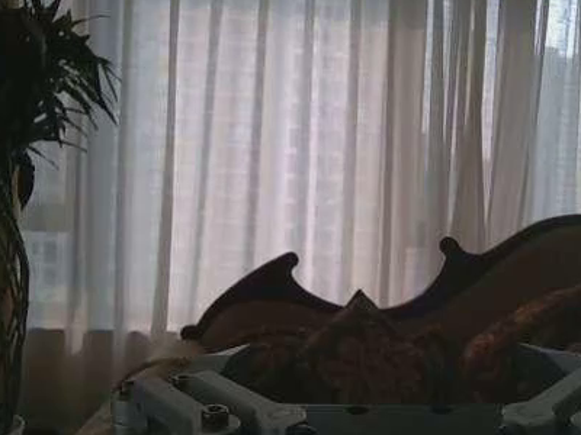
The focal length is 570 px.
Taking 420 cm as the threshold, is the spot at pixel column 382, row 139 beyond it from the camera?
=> No.
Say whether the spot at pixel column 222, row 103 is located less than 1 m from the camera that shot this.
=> No.
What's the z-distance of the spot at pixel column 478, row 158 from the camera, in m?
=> Approx. 2.51 m.
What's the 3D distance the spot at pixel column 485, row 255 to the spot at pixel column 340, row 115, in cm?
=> Approx. 94 cm.
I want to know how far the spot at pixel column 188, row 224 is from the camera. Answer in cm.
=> Approx. 251 cm.
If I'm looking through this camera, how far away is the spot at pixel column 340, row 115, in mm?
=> Approx. 2514 mm.
